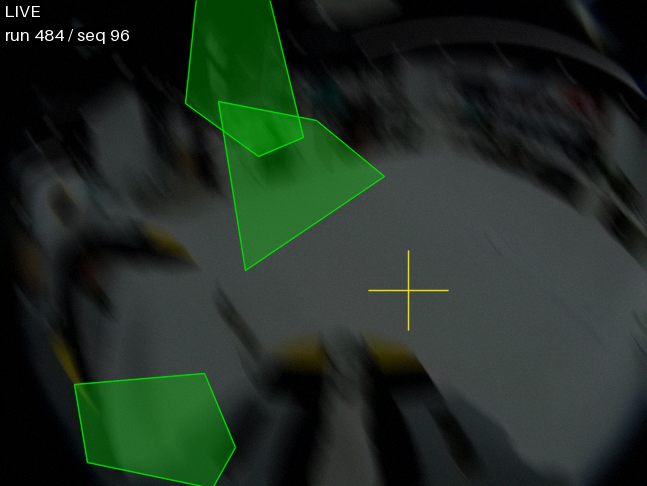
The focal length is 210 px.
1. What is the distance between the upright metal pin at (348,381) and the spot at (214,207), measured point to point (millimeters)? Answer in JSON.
{"answer_mm": 455}
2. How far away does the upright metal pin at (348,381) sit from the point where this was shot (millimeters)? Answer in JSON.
{"answer_mm": 111}
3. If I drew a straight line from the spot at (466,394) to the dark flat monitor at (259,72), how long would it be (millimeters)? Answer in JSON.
{"answer_mm": 804}
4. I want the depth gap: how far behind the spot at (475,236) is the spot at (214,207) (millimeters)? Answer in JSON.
{"answer_mm": 142}
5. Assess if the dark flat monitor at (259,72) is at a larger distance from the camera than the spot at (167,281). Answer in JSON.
{"answer": true}
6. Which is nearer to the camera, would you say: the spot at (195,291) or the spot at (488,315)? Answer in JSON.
{"answer": "spot at (488,315)"}
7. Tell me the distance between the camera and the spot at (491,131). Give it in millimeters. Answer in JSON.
{"answer_mm": 2884}
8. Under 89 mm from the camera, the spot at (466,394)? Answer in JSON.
{"answer": false}
